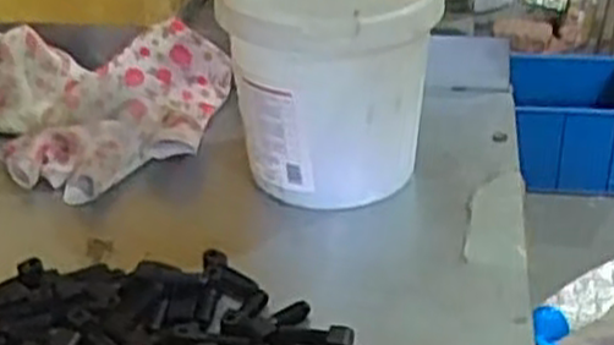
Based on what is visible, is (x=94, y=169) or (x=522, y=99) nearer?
(x=94, y=169)

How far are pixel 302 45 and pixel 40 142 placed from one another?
0.193 meters

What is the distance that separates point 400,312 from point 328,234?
0.077m

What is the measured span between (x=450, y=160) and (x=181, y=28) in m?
0.203

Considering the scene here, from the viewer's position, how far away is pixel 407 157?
537 mm

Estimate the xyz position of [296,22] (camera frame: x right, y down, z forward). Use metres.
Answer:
(-0.005, -0.074, 0.466)

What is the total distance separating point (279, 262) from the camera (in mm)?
493

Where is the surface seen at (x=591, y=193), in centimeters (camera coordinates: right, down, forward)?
(61.6, 4.6, 201.1)

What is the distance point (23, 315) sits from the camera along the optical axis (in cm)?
44.9

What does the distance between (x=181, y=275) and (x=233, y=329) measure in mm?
43

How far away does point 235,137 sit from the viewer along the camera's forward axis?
1.997 feet

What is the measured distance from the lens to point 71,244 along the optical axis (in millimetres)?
518

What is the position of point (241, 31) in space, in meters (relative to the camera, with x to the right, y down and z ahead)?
(-0.034, -0.073, 0.486)

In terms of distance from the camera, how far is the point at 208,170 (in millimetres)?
581

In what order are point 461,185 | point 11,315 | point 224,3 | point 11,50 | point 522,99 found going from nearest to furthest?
point 11,315 → point 224,3 → point 461,185 → point 11,50 → point 522,99

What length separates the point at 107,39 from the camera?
67.9cm

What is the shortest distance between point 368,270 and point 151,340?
12.2 centimetres

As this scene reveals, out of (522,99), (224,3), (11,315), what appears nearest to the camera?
(11,315)

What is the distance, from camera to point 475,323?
45.3 cm

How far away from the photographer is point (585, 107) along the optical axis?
2013 millimetres

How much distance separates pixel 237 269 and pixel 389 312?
8.2cm

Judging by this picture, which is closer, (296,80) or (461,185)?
(296,80)
